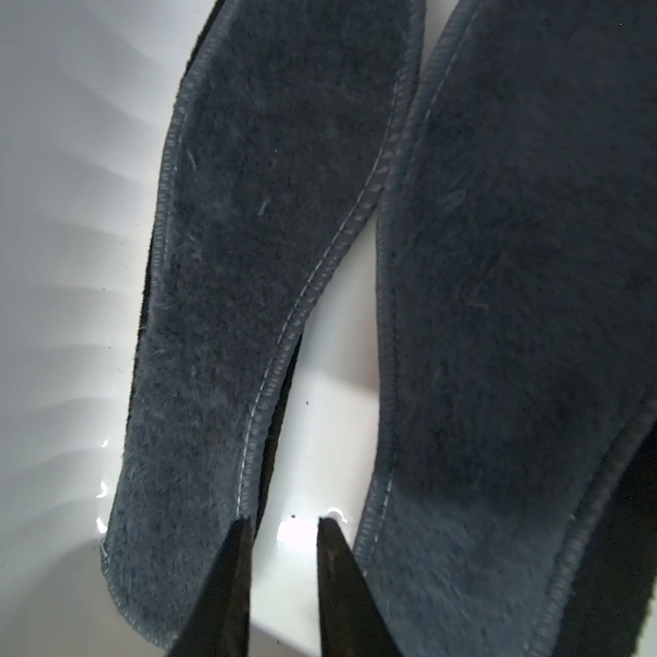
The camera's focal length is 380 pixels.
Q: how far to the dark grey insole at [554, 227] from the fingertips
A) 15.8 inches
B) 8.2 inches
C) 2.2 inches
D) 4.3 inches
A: D
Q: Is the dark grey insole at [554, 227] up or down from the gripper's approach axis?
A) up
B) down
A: A
